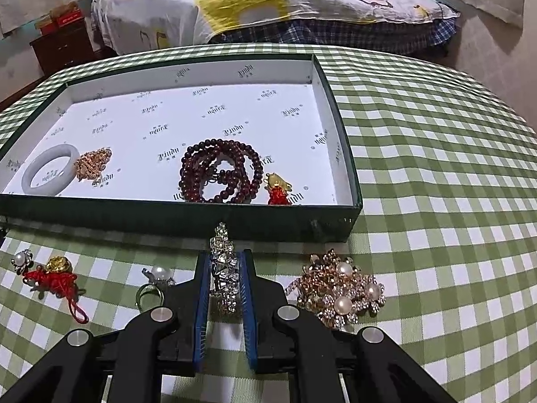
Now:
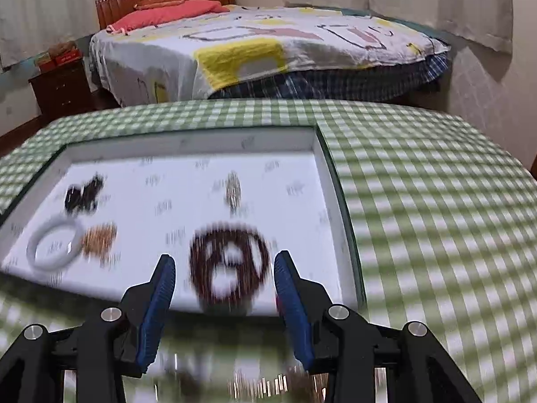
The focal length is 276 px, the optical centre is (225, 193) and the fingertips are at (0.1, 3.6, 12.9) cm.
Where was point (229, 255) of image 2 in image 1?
[221, 166]
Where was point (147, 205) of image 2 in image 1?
[143, 130]
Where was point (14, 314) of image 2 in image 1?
[7, 243]
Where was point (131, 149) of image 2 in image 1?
[130, 84]
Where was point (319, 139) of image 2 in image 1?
[316, 67]
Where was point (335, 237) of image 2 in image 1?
[331, 155]
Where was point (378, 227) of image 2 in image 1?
[377, 153]
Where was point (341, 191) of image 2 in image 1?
[339, 115]
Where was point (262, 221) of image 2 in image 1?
[256, 140]
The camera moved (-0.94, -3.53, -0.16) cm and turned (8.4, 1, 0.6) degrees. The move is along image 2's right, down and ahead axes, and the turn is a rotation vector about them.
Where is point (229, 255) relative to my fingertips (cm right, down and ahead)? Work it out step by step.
Match in image 1: (221, 166)
Lens distortion: small
Corrected for the turn = (221, 166) rotated by (-8.4, -1, -0.6) degrees = (216, 207)
Parallax in y = 207 − 255 = -48 px
Pixels from centre = 207 − 193 = 14 px
Depth = (focal length × move down − pixels from centre × move ahead) / parallax = (276 × (-3.53) − 14 × (-0.16)) / (-48) = (-974.28 − (-2.24)) / (-48) = -972.04 / (-48) = 20.3 cm
Right of the camera ≈ 0.3 cm
Down from the camera ≈ 4.7 cm
Offset = (right, down, depth) − fingertips = (0.3, 4.7, 20.3) − (0.1, 3.6, 12.9) = (0.2, 1.1, 7.4) cm
Is that point where the fingertips would close? no
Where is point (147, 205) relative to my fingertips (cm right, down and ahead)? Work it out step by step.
Match in image 1: (143, 130)
Lens distortion: too large to triangulate
Estimated depth ≈ 26.3 cm
Right of the camera ≈ -7.6 cm
Down from the camera ≈ 1.2 cm
Offset = (right, down, depth) − fingertips = (-7.6, 1.2, 26.3) − (0.1, 3.6, 12.9) = (-7.7, -2.4, 13.4) cm
Is that point where the fingertips would close? no
